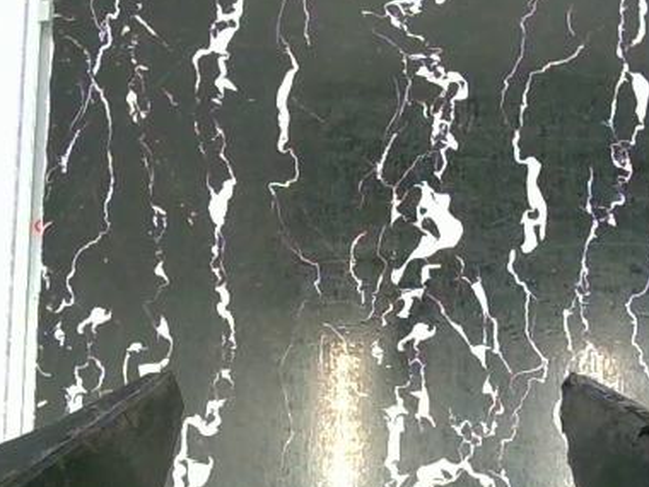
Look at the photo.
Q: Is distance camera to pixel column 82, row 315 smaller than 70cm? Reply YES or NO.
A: YES
